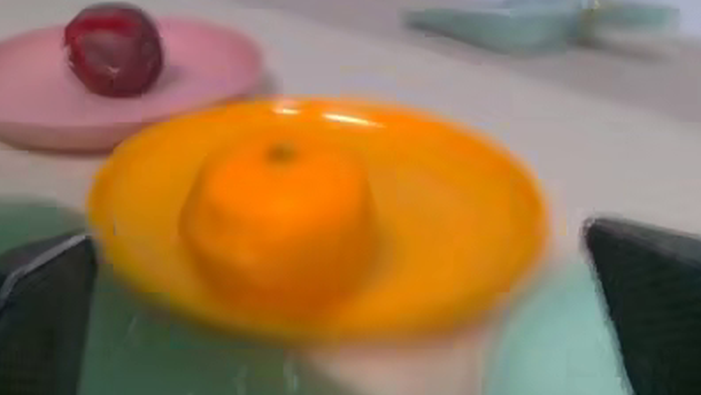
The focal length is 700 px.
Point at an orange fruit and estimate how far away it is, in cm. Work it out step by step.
Pixel: (277, 216)
Edge pixels: (181, 220), (372, 220)
Apparent size = 372 - 181 = 191 px
Physical size ≈ 6.8 cm
Depth = focal length · physical size / apparent size = 700 · 6.8 / 191 = 24.9 cm
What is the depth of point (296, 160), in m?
0.243
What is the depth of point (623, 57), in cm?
50.1
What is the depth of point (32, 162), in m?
0.366
